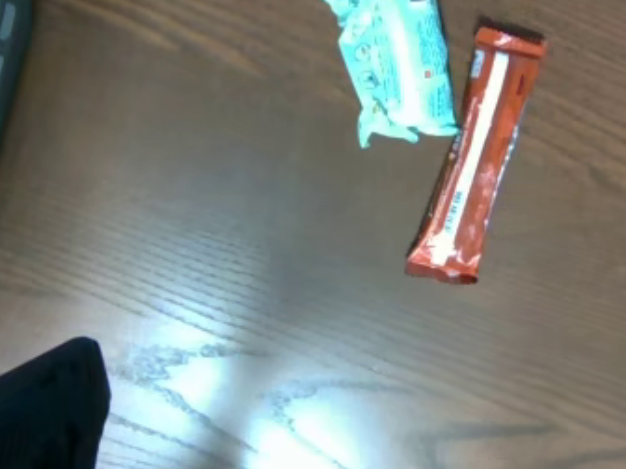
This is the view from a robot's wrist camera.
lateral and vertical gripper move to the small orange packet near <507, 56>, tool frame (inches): 3.1 right, 1.9 down
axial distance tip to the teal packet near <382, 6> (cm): 31.7
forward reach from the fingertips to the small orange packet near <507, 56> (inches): 13.2
